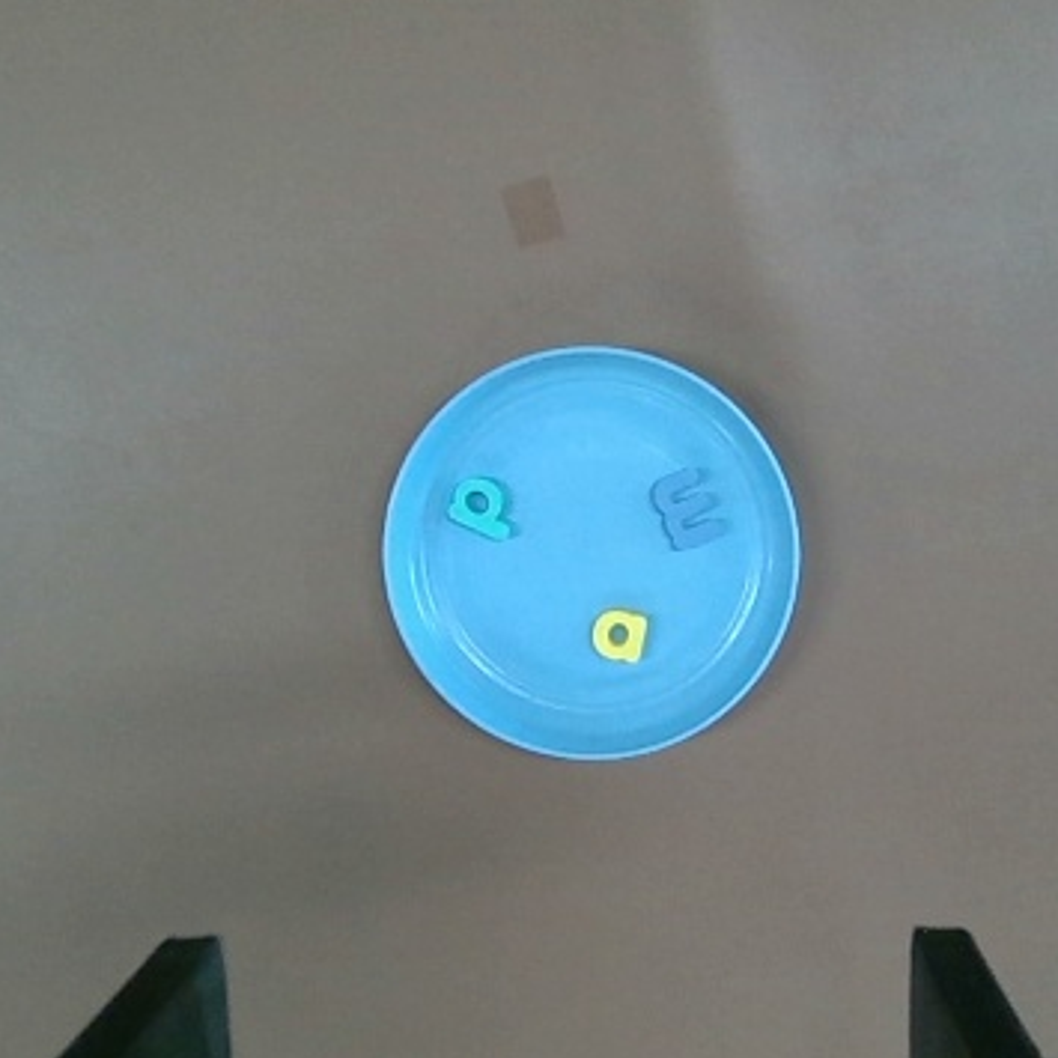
1. Do you know how wide the blue plate is?
19.9 cm
2. distance camera the blue plate
57.3 cm
